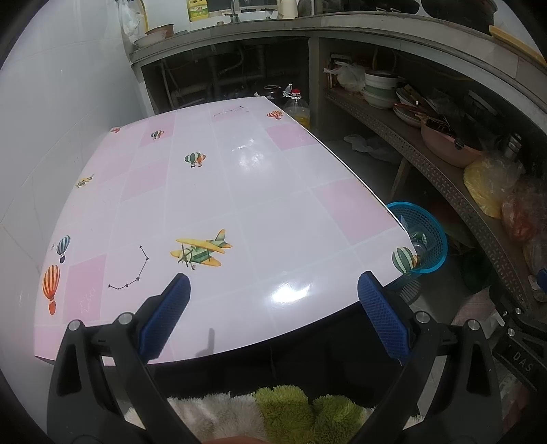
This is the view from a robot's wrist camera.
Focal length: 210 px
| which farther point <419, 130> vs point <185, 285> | Point <419, 130>. |
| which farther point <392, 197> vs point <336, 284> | Point <392, 197>. |
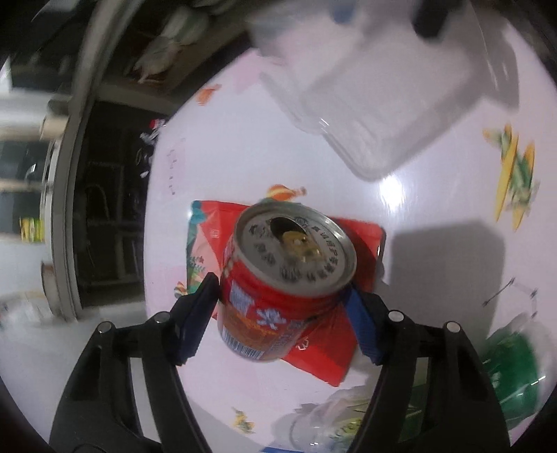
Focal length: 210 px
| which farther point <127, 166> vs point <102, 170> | Point <127, 166>. |
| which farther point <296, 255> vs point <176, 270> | Point <176, 270>. |
